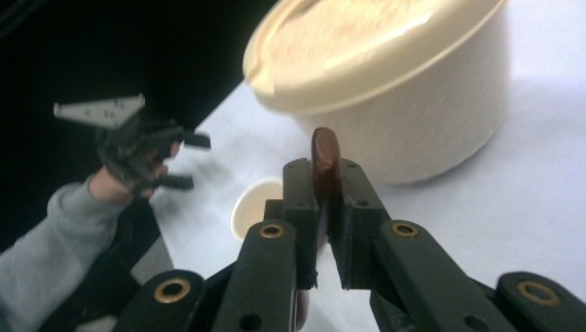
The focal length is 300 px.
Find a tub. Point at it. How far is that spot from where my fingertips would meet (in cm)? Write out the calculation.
Where the fingertips would meet: pixel (316, 183), depth ≈ 11.2 cm
Tub: pixel (401, 89), depth ≈ 17.7 cm
Ahead = object depth - fingertip depth = 17.7 - 11.2 = 6.5 cm
Right of the fingertips ≈ 5.5 cm
Down from the fingertips ≈ -5.1 cm
Total distance = √(ahead² + right² + down²) = √(6.5² + 5.5² + (-5.1)²) = 9.9 cm
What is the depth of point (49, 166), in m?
1.015
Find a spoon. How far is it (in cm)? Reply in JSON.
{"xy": [325, 152], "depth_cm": 9.0}
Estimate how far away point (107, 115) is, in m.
0.350
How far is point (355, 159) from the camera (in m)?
0.240
